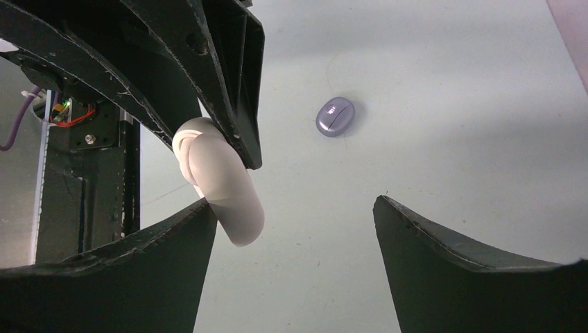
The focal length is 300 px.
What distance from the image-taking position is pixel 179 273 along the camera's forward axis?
0.332ft

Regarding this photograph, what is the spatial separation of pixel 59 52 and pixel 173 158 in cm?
35.0

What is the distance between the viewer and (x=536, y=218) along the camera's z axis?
417 mm

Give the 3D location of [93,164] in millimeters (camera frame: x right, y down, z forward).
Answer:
(-302, -6, 439)

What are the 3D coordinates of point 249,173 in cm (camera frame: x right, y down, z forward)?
(-6.8, 0.8, 43.7)

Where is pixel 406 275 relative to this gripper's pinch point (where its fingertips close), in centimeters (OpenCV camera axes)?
(4.0, 2.2, -4.3)

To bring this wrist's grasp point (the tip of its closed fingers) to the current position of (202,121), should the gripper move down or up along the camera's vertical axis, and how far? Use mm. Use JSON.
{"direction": "up", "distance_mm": 40}

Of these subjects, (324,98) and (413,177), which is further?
(324,98)

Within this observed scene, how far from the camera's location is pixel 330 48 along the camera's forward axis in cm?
49.3

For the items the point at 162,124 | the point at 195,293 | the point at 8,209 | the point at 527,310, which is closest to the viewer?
the point at 527,310

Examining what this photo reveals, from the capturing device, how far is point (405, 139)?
45.0 centimetres

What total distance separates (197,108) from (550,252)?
491mm

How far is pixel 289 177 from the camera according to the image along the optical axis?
435 mm

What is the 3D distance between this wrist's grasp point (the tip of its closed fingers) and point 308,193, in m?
0.280

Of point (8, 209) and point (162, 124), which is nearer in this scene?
point (162, 124)

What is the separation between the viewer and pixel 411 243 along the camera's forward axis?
102 millimetres

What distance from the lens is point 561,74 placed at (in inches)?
18.77

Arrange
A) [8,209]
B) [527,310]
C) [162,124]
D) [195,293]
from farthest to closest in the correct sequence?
[8,209] > [162,124] > [195,293] > [527,310]

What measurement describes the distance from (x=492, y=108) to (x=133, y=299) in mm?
536

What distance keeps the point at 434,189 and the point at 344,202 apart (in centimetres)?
13.1

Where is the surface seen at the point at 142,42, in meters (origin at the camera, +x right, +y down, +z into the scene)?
(-0.073, -0.059, 0.140)

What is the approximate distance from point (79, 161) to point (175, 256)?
17.47 inches

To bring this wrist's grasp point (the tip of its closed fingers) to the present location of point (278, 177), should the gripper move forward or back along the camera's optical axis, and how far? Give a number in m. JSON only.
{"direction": "forward", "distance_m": 0.285}

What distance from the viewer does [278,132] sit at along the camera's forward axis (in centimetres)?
45.4

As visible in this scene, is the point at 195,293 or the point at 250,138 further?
the point at 250,138

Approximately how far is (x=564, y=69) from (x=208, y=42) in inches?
23.87

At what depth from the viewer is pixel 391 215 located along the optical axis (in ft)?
0.404
